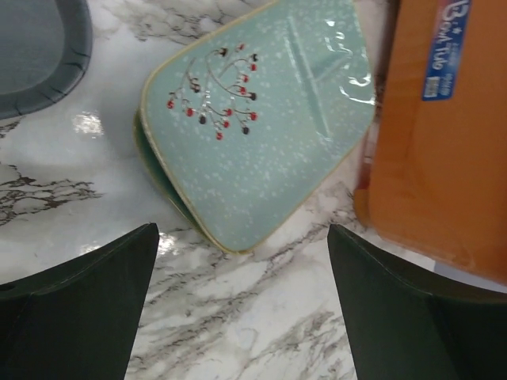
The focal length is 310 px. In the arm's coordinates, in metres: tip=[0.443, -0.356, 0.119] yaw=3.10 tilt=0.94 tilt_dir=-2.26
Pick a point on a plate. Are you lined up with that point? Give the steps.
Plate: pixel (259, 108)
Spot straight below the gripper: (193, 214)
Gap right in the image ≈ 0.064 m
Gap up in the image ≈ 0.067 m
Image right, in the arm's axes = (cos(yaw), sin(yaw)) = (cos(3.10), sin(3.10)) = (-0.999, 0.042)
Image up, in the arm's axes = (-sin(yaw), cos(yaw)) = (-0.042, -0.999)
Move = gap right × image right + gap up × image up = 0.064 × (-0.999, 0.042) + 0.067 × (-0.042, -0.999) = (-0.067, -0.064) m
Target = tip + move = (0.443, -0.356) + (-0.067, -0.064) = (0.376, -0.420) m
Length of the move = √((-0.067)² + (-0.064)²) = 0.093 m
Lined up (within 0.02 m)? 0.093 ≥ 0.02, so no
